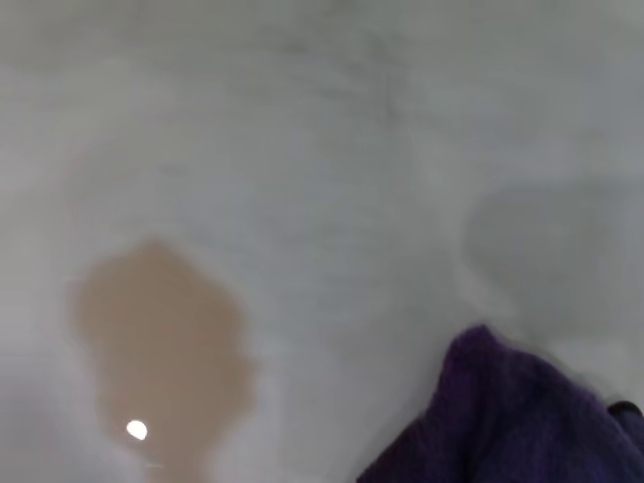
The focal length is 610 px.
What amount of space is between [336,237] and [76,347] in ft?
0.312

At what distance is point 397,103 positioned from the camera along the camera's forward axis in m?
0.211

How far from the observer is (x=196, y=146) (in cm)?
21.1

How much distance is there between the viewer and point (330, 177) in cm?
21.0

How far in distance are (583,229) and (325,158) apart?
9.1cm

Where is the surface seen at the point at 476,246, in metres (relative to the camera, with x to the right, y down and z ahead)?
(0.050, 0.001, 0.208)

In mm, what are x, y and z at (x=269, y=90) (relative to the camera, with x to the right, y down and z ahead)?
(-21, -53, 212)

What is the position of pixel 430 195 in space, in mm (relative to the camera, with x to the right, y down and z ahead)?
(35, -16, 209)

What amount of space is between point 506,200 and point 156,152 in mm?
121

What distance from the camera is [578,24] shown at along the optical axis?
0.208m

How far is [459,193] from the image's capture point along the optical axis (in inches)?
8.22

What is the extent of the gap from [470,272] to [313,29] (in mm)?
100

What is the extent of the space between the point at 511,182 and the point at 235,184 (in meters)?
0.095

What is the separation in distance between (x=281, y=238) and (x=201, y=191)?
32 mm

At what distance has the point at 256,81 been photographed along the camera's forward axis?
21.2 centimetres

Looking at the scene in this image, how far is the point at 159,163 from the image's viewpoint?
0.211m

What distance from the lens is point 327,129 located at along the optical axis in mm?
210

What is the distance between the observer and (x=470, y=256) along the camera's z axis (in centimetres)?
20.8
